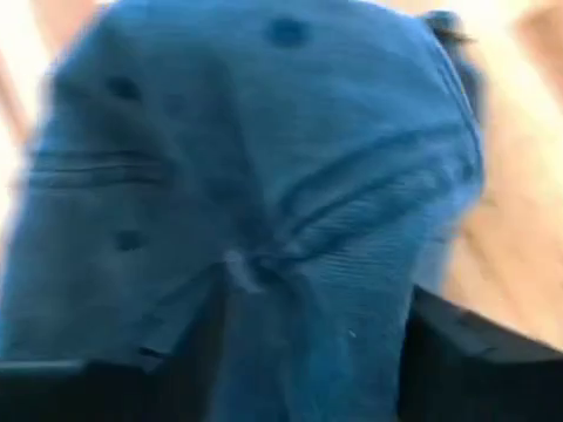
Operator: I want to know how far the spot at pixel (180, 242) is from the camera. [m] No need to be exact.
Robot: ~0.13 m
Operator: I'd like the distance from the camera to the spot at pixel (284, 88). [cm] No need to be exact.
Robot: ~10 cm
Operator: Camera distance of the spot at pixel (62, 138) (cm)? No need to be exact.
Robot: ~13 cm
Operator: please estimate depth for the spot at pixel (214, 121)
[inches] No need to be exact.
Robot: ~4 in
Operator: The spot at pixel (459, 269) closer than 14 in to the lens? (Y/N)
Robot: Y
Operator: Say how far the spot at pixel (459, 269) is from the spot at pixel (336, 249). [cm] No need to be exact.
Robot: ~8 cm
